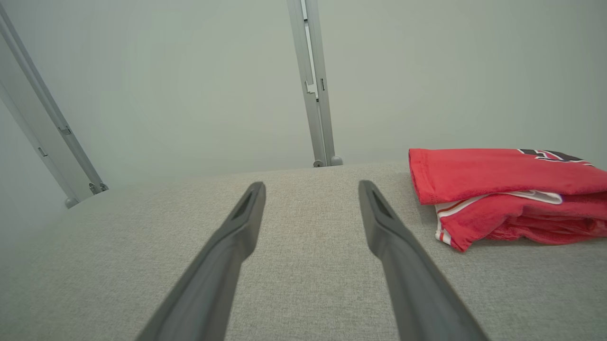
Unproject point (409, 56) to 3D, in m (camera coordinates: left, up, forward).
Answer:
(-0.294, 0.315, 0.644)

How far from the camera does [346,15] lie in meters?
0.622

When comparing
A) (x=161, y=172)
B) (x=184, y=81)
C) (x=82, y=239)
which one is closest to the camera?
(x=82, y=239)

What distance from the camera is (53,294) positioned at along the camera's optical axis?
28.5 cm

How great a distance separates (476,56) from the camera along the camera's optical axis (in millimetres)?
618

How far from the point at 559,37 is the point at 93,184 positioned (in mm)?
1720

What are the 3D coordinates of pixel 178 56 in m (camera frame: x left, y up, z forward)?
(0.391, 0.351, 0.717)

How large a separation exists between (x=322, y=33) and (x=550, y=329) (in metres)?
0.711

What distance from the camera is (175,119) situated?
0.822 meters

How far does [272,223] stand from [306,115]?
1.639 feet

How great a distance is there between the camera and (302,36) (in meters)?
0.654

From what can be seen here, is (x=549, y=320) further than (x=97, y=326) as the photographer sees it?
No

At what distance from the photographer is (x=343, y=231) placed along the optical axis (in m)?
0.294

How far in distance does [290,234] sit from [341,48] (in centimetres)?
57.2

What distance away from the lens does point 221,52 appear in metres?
0.698

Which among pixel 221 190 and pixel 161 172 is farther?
pixel 161 172

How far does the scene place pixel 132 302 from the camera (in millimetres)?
255

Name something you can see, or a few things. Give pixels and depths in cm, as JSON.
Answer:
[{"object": "garment", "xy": [508, 194], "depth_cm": 23.4}]
